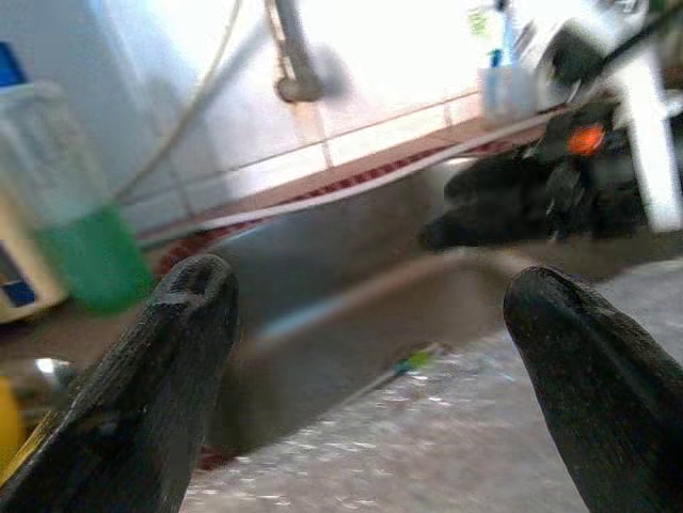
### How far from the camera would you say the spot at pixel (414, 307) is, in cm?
53.7 cm

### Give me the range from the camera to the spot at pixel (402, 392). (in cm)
18.5 cm

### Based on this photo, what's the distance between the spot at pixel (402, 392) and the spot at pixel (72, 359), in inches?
9.6 in

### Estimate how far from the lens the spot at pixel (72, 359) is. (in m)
0.297 m

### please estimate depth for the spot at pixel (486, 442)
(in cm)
15.8 cm

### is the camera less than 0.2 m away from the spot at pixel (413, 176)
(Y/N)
N

